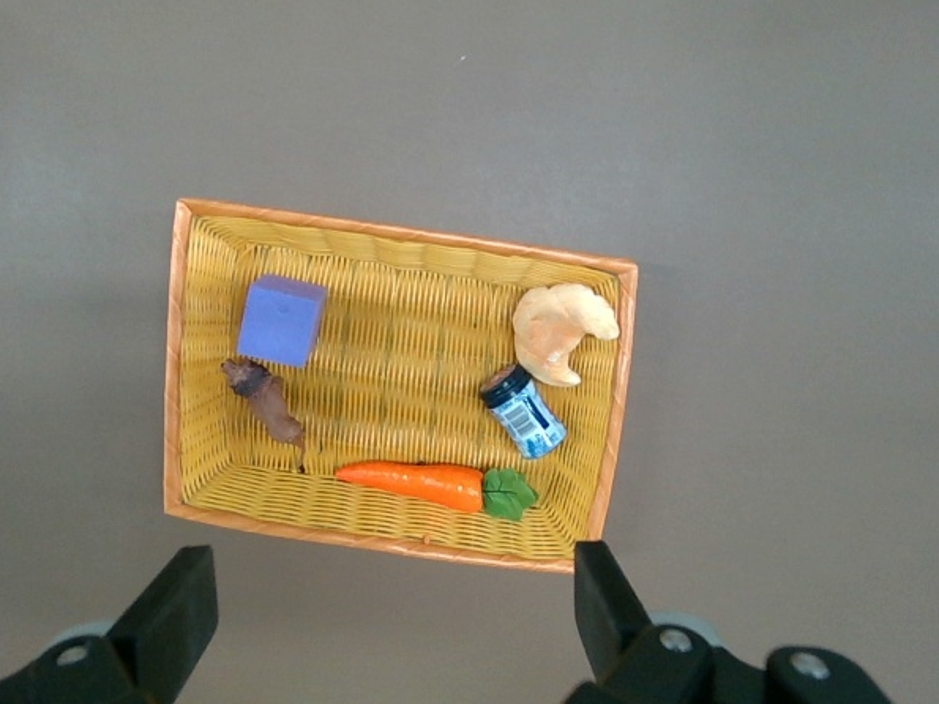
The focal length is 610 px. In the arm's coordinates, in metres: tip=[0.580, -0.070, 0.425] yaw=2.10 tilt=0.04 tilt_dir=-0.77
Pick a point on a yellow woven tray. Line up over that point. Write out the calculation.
Yellow woven tray: pixel (414, 333)
Going straight down, the gripper lands at: (440, 335)
Offset right in the image ≈ -0.025 m
Offset up in the image ≈ 0.002 m
Image right, in the arm's axes = (cos(yaw), sin(yaw)) = (cos(2.10), sin(2.10)) = (-0.505, 0.863)
Image up, in the arm's axes = (-sin(yaw), cos(yaw)) = (-0.863, -0.505)
Move = offset right * image right + offset up * image up = -0.025 * (-0.505, 0.863) + 0.002 * (-0.863, -0.505) = (0.011, -0.023) m
Target = tip + move = (0.580, -0.070) + (0.011, -0.023) = (0.591, -0.093) m
Length of the move = sqrt(0.011^2 + (-0.023)^2) = 0.025 m
Already lined up (within 0.02 m)? 0.025 >= 0.02, so no
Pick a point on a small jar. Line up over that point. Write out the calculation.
Small jar: pixel (508, 393)
Going straight down, the gripper lands at: (440, 335)
Offset right in the image ≈ 0.063 m
Offset up in the image ≈ -0.049 m
Image right, in the arm's axes = (cos(yaw), sin(yaw)) = (cos(2.10), sin(2.10)) = (-0.505, 0.863)
Image up, in the arm's axes = (-sin(yaw), cos(yaw)) = (-0.863, -0.505)
Move = offset right * image right + offset up * image up = 0.063 * (-0.505, 0.863) + (-0.049) * (-0.863, -0.505) = (0.010, 0.079) m
Target = tip + move = (0.580, -0.070) + (0.010, 0.079) = (0.590, 0.009) m
Length of the move = sqrt(0.010^2 + 0.079^2) = 0.080 m
Already lined up (within 0.02 m)? 0.080 >= 0.02, so no
